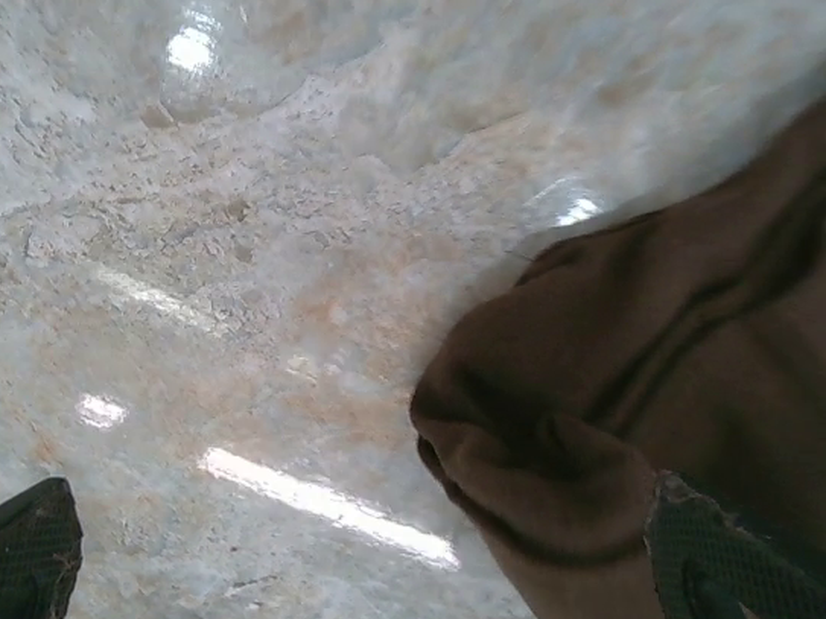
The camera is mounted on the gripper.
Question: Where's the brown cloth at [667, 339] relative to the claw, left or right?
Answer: Should be right.

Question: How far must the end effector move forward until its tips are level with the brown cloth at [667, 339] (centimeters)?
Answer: About 8.8 centimeters.

